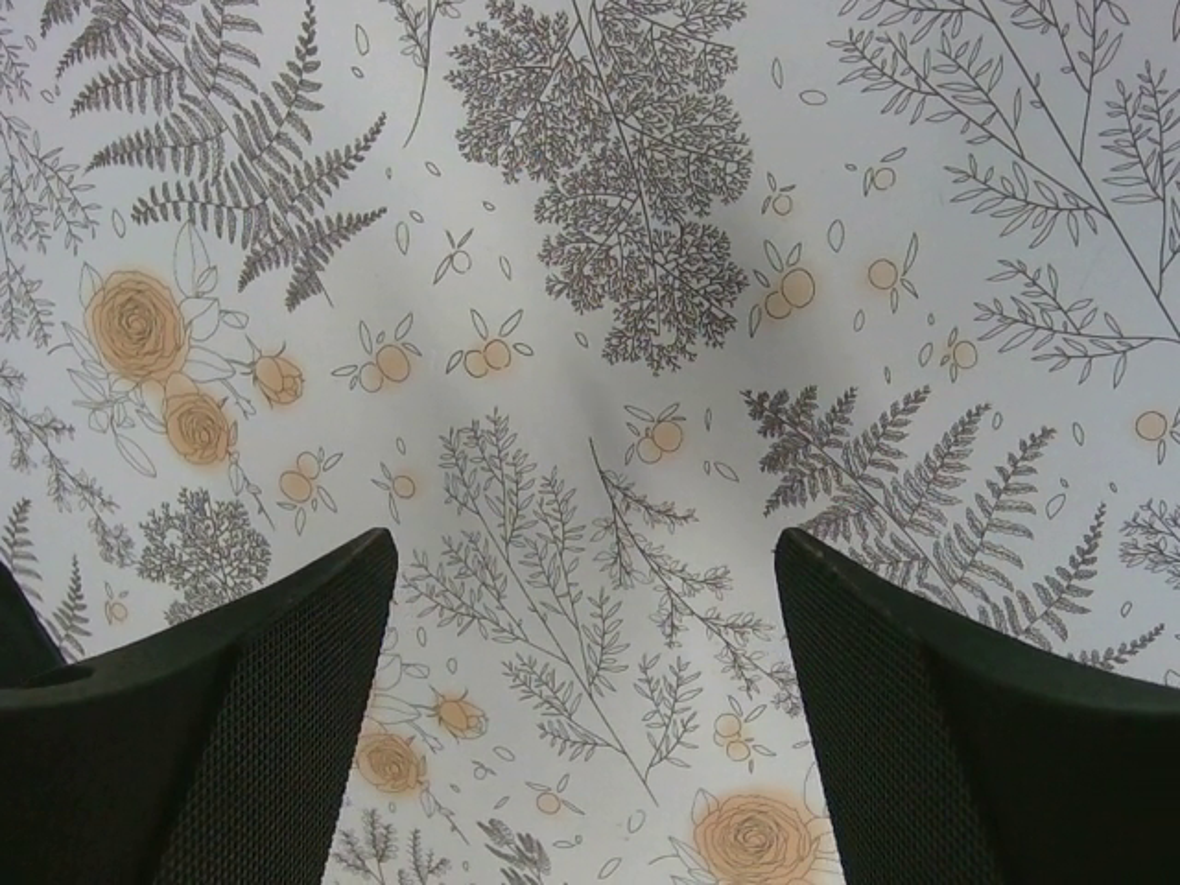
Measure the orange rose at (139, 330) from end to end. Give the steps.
Real span ≈ 4.0 cm
Edges: (111, 274), (163, 378)
Span in the image = √((163 − 111)² + (378 − 274)²) = 116 px
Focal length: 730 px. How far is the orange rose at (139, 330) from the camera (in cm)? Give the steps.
Distance = focal length × real span ÷ span in the image = 730 × 4.0 ÷ 116 = 25.2 cm
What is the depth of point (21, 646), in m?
0.302
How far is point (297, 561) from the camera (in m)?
0.268
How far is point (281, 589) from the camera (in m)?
0.108
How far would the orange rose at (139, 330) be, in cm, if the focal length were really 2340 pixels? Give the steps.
Distance = focal length × real span ÷ span in the image = 2340 × 4.0 ÷ 116 = 80.7 cm
